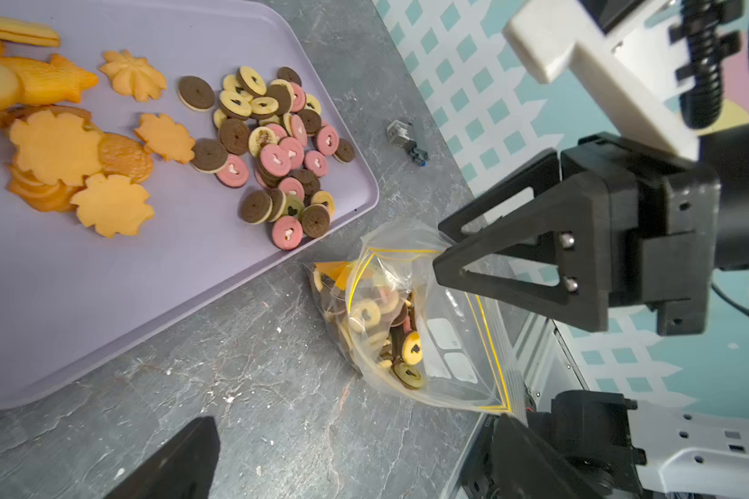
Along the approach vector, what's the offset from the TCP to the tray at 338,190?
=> 0.302 meters
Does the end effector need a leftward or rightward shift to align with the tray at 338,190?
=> left
